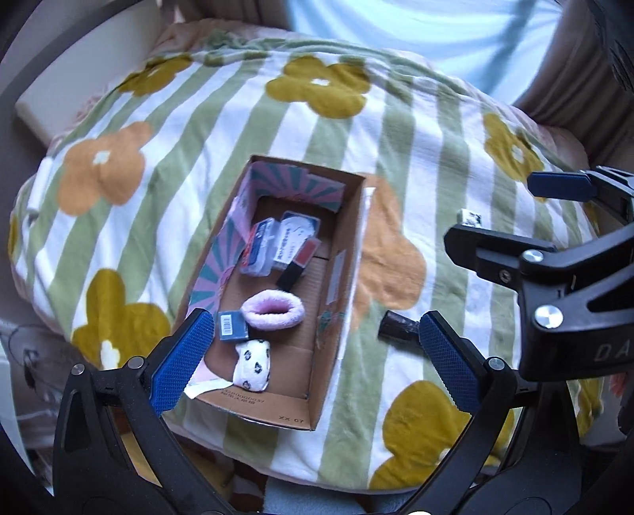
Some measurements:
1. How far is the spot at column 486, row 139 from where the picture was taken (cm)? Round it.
Roughly 48 centimeters.
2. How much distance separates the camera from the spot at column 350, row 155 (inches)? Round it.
Roughly 18 inches.
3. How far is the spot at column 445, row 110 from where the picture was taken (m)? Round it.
Roughly 0.52 meters.
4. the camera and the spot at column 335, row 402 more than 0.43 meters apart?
No.
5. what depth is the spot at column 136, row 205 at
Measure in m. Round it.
Roughly 0.36 meters.
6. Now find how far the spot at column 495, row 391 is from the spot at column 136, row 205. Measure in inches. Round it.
Roughly 20 inches.
